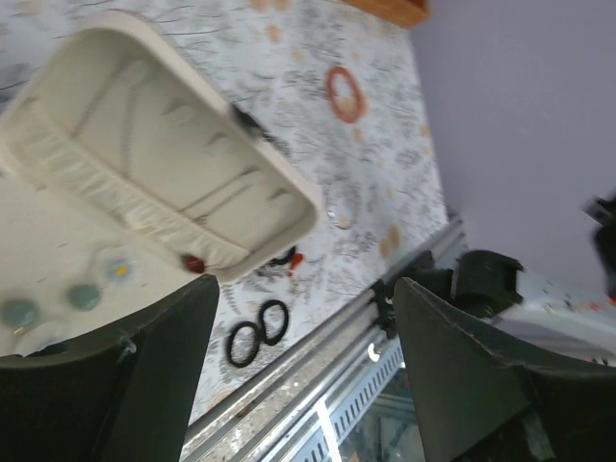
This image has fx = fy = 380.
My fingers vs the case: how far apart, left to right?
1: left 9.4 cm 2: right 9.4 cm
1: left 9.4 cm
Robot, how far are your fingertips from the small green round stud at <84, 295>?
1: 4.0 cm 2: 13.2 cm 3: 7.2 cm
2: 13.2 cm
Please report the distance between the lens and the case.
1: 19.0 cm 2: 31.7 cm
1: 19.0 cm
